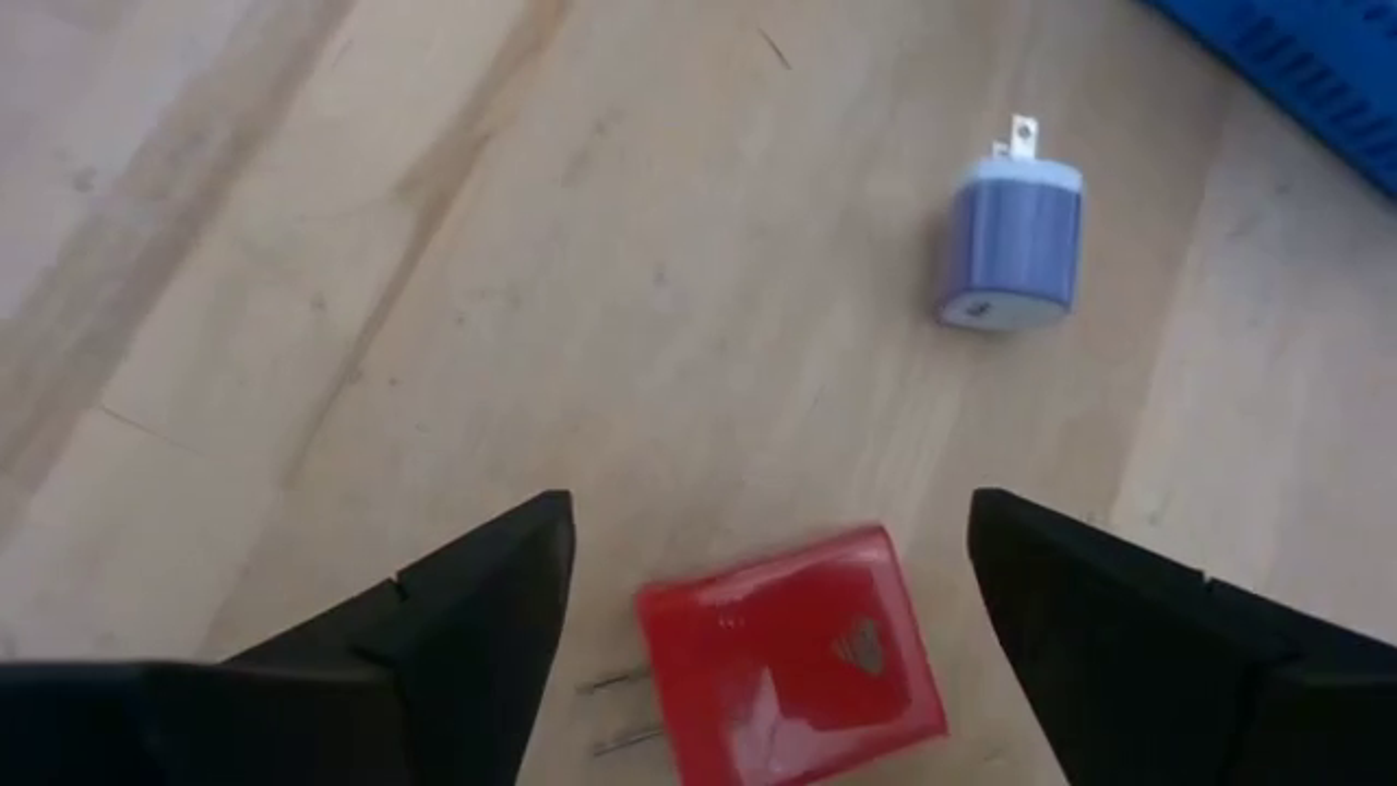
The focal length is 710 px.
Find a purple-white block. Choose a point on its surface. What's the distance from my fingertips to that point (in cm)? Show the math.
Where the fingertips would meet: pixel (770, 518), depth ≈ 10.9 cm
Purple-white block: pixel (1009, 243), depth ≈ 16.0 cm
Ahead = object depth - fingertip depth = 16.0 - 10.9 = 5.1 cm
Right of the fingertips ≈ 5.9 cm
Down from the fingertips ≈ -5.4 cm
Total distance = √(ahead² + right² + down²) = √(5.1² + 5.9² + (-5.4)²) = 9.5 cm
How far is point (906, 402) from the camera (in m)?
0.178
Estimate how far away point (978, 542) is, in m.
0.104
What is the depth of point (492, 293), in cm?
17.0
